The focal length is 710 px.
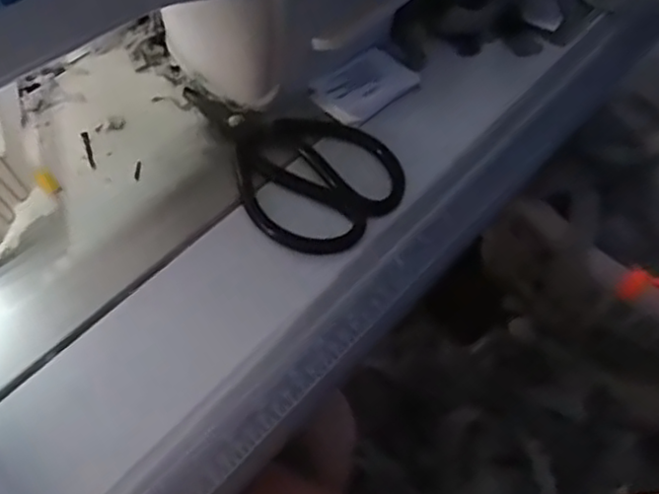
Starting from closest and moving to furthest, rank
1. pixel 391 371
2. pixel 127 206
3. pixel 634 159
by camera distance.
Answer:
pixel 127 206
pixel 634 159
pixel 391 371

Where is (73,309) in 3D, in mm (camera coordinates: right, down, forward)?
(-148, 36, 393)

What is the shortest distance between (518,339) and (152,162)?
460 millimetres

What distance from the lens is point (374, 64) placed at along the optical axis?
52.1 centimetres

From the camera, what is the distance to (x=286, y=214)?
443mm

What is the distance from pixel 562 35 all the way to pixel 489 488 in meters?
0.383

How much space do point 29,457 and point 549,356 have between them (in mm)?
550

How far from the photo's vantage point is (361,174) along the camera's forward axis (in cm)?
46.4

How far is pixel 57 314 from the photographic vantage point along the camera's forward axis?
1.277ft

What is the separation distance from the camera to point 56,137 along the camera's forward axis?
0.461 metres

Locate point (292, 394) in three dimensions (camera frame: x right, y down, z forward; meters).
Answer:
(-0.021, 0.082, 0.392)

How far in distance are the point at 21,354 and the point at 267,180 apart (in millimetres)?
186

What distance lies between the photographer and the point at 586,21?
1.962 ft

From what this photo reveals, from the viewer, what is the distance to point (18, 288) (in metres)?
0.393

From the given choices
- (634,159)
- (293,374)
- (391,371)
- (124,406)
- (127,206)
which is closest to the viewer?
(124,406)

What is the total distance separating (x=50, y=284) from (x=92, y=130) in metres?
0.124

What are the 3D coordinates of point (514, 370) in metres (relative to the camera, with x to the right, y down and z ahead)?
(0.179, 0.121, 0.725)

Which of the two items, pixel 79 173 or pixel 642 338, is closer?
pixel 79 173

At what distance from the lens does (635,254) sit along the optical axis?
0.634 m

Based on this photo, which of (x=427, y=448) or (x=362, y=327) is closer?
(x=362, y=327)

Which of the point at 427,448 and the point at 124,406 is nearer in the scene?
the point at 124,406

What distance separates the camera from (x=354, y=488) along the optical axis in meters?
0.690
